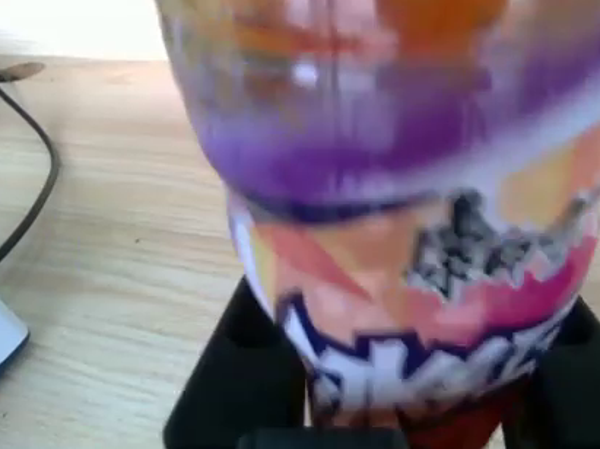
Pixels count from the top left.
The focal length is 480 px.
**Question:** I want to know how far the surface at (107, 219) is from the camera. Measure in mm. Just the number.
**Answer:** 293

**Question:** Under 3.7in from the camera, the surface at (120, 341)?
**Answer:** no

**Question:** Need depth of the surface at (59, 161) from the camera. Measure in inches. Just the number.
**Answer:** 13.8

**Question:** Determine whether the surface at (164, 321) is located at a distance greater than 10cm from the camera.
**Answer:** yes

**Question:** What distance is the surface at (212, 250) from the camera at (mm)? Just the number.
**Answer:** 259

